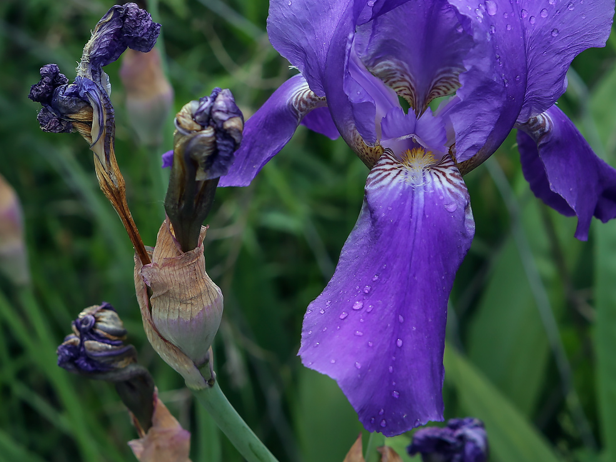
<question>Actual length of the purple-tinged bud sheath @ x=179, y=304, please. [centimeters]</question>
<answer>3.5</answer>
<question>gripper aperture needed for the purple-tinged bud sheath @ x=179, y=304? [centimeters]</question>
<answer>1.7</answer>
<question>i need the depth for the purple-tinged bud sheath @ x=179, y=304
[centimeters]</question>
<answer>26.0</answer>
